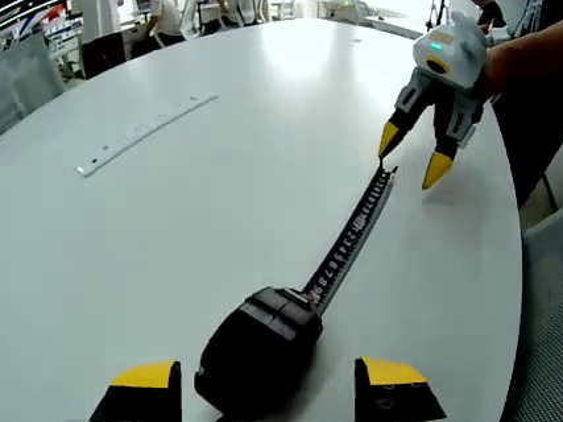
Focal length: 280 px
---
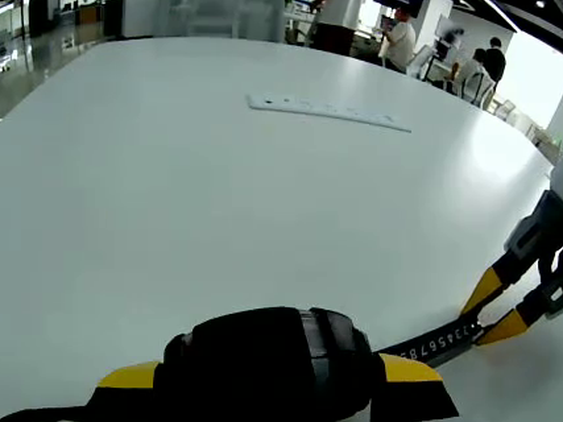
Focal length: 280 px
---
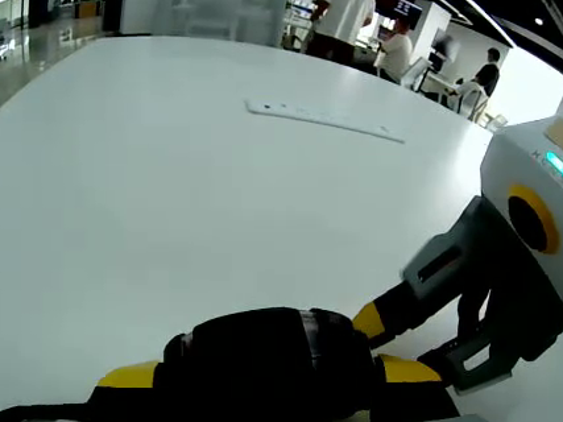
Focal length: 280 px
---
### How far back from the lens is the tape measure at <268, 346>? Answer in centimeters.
7.5 centimeters.

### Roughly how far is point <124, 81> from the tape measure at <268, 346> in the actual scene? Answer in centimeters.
46.6 centimeters.

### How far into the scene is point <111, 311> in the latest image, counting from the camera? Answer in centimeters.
13.8 centimeters.

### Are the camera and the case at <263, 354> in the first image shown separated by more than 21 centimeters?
No.

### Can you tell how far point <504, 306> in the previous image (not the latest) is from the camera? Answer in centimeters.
20.6 centimeters.

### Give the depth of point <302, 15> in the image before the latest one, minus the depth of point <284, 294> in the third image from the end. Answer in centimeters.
283.3 centimeters.

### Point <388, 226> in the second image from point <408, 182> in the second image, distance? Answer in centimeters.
10.0 centimeters.

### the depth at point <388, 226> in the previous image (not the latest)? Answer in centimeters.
25.0 centimeters.

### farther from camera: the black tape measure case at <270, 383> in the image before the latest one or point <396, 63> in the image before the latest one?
Point <396, 63> in the image before the latest one.

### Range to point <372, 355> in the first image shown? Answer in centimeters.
18.8 centimeters.

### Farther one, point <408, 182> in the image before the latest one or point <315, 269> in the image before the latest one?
Point <408, 182> in the image before the latest one.

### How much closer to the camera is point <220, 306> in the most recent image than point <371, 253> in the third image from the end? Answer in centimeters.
9.4 centimeters.

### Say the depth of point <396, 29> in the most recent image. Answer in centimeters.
281.8 centimeters.

